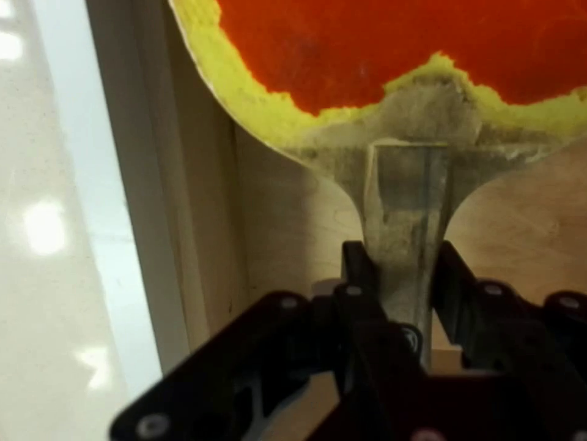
[request] the depth at pixel (x=450, y=277) in millimeters? Reply in plain English.
[reply] Its depth is about 142 mm.
[request] Estimate the distance from the camera to pixel (x=505, y=95). Report lengths in millimeters. Reply in plain English.
[reply] Its depth is about 113 mm.
[request] Estimate the distance from the camera to pixel (x=464, y=211). Report lengths in millimeters. Reply in plain English.
[reply] About 297 mm.
